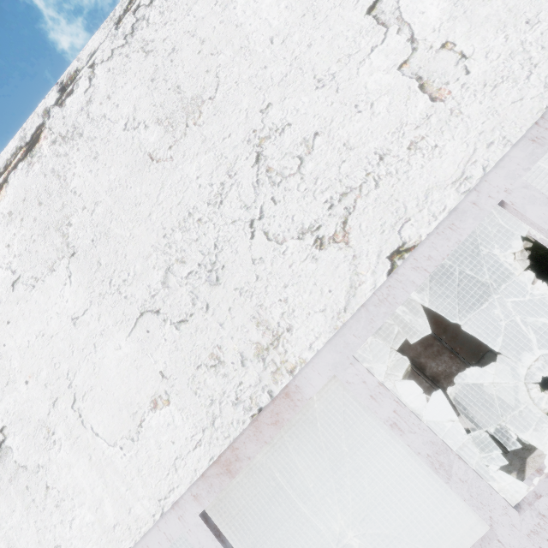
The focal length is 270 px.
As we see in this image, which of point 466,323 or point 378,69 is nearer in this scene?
point 378,69

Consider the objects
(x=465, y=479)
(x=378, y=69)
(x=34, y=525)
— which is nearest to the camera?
(x=465, y=479)

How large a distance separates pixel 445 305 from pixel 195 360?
7.56 meters

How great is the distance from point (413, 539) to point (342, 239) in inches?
346

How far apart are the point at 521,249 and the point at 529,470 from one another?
23.7 ft

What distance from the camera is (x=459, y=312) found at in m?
7.21

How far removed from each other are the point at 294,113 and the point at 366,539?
10.4 m

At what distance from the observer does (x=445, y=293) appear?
7359 millimetres

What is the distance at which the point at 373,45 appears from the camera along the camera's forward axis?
165 centimetres

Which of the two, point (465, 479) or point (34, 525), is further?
point (34, 525)

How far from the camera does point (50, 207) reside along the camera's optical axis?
2033 mm

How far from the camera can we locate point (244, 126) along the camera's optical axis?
177cm

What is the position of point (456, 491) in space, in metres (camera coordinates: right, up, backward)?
(0.92, -1.09, -1.38)

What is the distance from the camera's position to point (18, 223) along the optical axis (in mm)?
2082

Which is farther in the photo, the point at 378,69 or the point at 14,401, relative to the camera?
the point at 14,401

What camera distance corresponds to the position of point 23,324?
198cm

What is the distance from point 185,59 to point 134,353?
2037 millimetres

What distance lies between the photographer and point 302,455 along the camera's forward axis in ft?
32.2

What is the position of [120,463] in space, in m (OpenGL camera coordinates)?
(-0.97, -1.19, -1.72)

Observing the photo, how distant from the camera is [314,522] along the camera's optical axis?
749cm

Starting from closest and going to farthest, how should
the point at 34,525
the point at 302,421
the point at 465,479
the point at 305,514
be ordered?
the point at 465,479 < the point at 34,525 < the point at 305,514 < the point at 302,421

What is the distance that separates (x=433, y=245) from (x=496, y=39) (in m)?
1.18

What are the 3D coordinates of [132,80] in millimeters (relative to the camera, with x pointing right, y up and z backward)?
(-1029, 1402, -1990)
